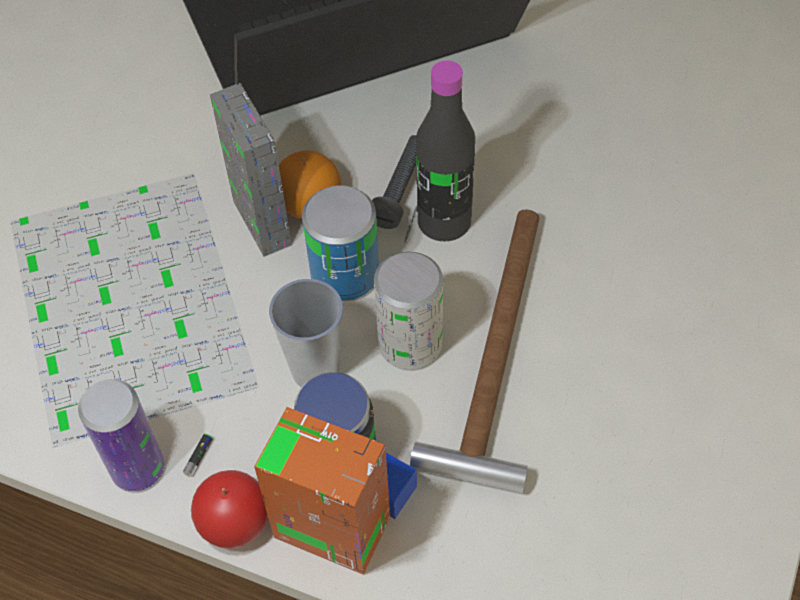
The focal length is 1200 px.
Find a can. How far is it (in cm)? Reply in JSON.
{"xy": [342, 240], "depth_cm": 117.7}
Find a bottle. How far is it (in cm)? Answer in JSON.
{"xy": [445, 159], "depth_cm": 119.2}
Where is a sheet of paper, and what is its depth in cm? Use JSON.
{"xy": [130, 303], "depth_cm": 127.2}
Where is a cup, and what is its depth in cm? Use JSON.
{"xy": [306, 319], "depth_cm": 118.9}
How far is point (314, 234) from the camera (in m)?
1.18
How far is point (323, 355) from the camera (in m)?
1.15
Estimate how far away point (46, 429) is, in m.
1.19
